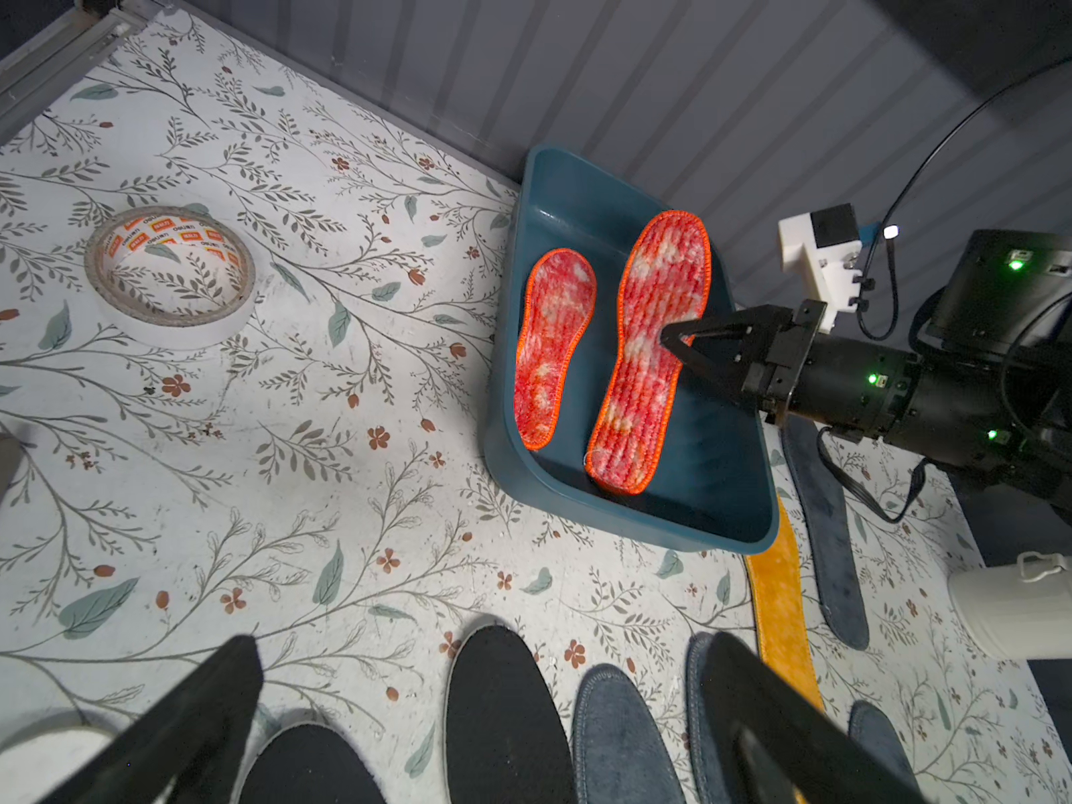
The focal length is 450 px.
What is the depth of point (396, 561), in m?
0.29
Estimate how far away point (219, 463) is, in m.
0.27
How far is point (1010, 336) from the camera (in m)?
0.24
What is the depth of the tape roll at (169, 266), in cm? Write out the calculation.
True size ≈ 9.4 cm
Edge pixels: (171, 206), (171, 348)
Size in the image = 348 − 206 = 142 px
Depth = focal length × true size ÷ size in the image = 450 × 9.4 ÷ 142 = 29.8 cm
